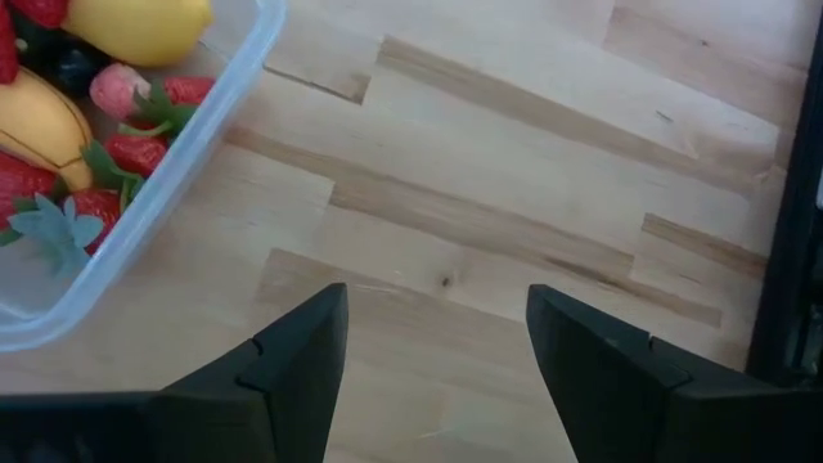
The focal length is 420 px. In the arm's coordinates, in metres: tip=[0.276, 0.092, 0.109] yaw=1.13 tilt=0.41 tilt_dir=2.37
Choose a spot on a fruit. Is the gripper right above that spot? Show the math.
Fruit: pixel (147, 31)
Spot straight below the gripper: (398, 271)
Offset right in the image ~ -0.115 m
Offset up in the image ~ 0.106 m
Image right, in the arm's axes = (cos(yaw), sin(yaw)) = (cos(1.13), sin(1.13)) = (0.427, 0.904)
Image up, in the arm's axes = (-sin(yaw), cos(yaw)) = (-0.904, 0.427)
Move = offset right * image right + offset up * image up = -0.115 * (0.427, 0.904) + 0.106 * (-0.904, 0.427) = (-0.145, -0.059) m
Goal = tip + move = (0.276, 0.092) + (-0.145, -0.059) = (0.131, 0.033) m
Length of the move = sqrt((-0.145)**2 + (-0.059)**2) = 0.157 m
Lined up (within 0.02 m)? 0.157 >= 0.02, so no
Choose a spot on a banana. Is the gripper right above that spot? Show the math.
Banana: pixel (44, 124)
Spot straight below the gripper: (398, 271)
Offset right in the image ~ -0.154 m
Offset up in the image ~ 0.063 m
Image right, in the arm's axes = (cos(yaw), sin(yaw)) = (cos(1.13), sin(1.13)) = (0.427, 0.904)
Image up, in the arm's axes = (-sin(yaw), cos(yaw)) = (-0.904, 0.427)
Move = offset right * image right + offset up * image up = -0.154 * (0.427, 0.904) + 0.063 * (-0.904, 0.427) = (-0.123, -0.112) m
Goal = tip + move = (0.276, 0.092) + (-0.123, -0.112) = (0.153, -0.020) m
Length of the move = sqrt((-0.123)**2 + (-0.112)**2) = 0.166 m
Lined up (within 0.02 m)? 0.166 >= 0.02, so no
